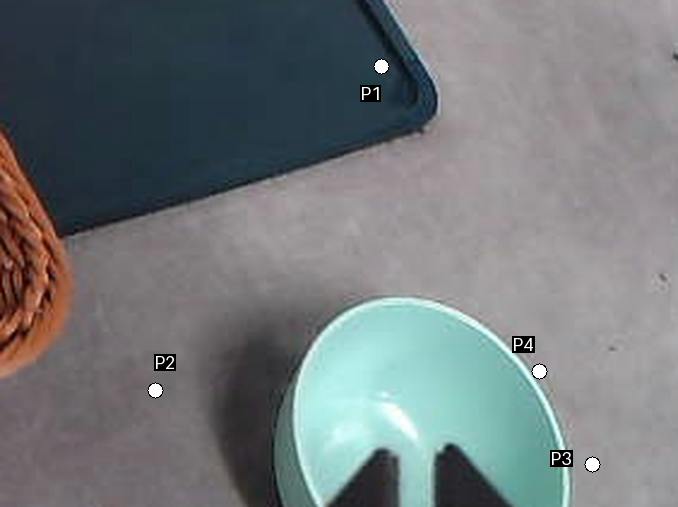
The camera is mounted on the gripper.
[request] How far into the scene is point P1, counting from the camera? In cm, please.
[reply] 57.0 centimeters
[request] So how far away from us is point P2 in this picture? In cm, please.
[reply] 42.3 centimeters
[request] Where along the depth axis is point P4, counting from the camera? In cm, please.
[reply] 52.7 centimeters
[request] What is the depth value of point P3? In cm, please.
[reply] 51.3 centimeters
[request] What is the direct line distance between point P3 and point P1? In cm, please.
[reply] 22.9 centimeters
